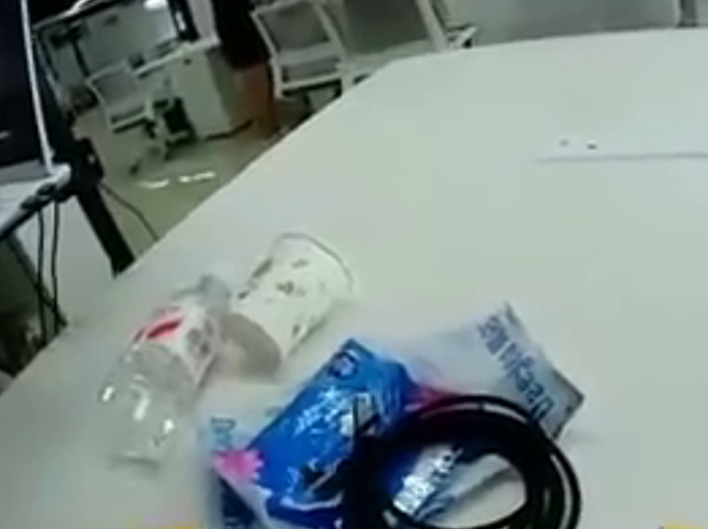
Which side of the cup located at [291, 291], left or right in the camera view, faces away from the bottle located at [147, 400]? Right.
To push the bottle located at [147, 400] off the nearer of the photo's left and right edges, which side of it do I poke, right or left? Right.
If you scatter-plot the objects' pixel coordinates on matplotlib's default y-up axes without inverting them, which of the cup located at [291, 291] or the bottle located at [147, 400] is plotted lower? The cup.
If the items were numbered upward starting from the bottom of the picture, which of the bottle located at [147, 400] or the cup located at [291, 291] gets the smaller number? The bottle.
